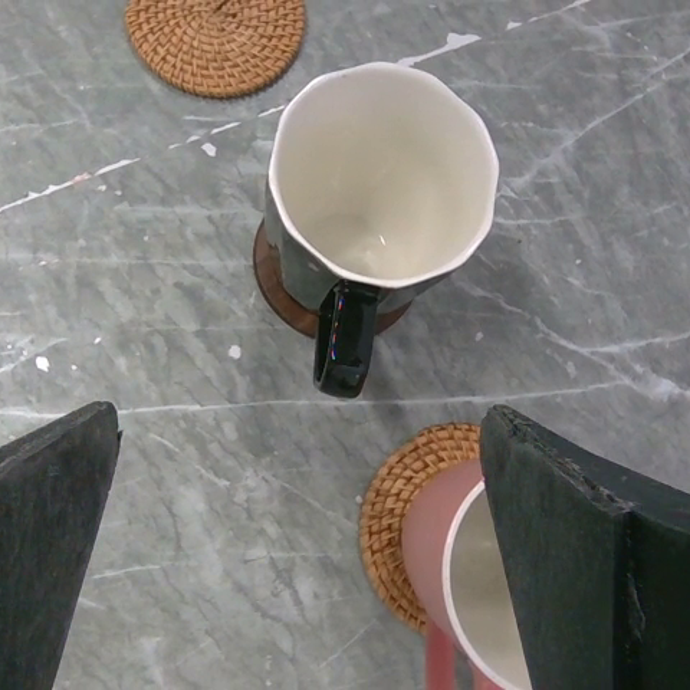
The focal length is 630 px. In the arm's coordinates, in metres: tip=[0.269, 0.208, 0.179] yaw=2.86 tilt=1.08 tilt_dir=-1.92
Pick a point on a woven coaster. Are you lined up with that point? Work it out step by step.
Woven coaster: at (219, 46)
Spot straight below the gripper: (272, 447)
Offset right in the picture ≈ -0.034 m
Offset up in the picture ≈ 0.218 m
Picture right, in the arm's axes = (cos(yaw), sin(yaw)) = (cos(2.86), sin(2.86)) = (-0.961, 0.278)
Picture up, in the arm's axes = (-sin(yaw), cos(yaw)) = (-0.278, -0.961)
Move = offset right * picture right + offset up * picture up = -0.034 * (-0.961, 0.278) + 0.218 * (-0.278, -0.961) = (-0.028, -0.219) m
Goal = tip + move = (0.269, 0.208) + (-0.028, -0.219) = (0.241, -0.011) m
Distance to move = sqrt((-0.028)^2 + (-0.219)^2) = 0.221 m
Lined up (within 0.02 m)? 0.221 >= 0.02, so no
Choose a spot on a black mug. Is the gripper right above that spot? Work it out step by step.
Black mug: at (380, 193)
Spot straight below the gripper: (272, 447)
Offset right in the picture ≈ 0.047 m
Offset up in the picture ≈ 0.117 m
Picture right, in the arm's axes = (cos(yaw), sin(yaw)) = (cos(2.86), sin(2.86)) = (-0.961, 0.278)
Picture up, in the arm's axes = (-sin(yaw), cos(yaw)) = (-0.278, -0.961)
Move = offset right * picture right + offset up * picture up = 0.047 * (-0.961, 0.278) + 0.117 * (-0.278, -0.961) = (-0.078, -0.099) m
Goal = tip + move = (0.269, 0.208) + (-0.078, -0.099) = (0.191, 0.109) m
Distance to move = sqrt((-0.078)^2 + (-0.099)^2) = 0.126 m
Lined up (within 0.02 m)? 0.126 >= 0.02, so no
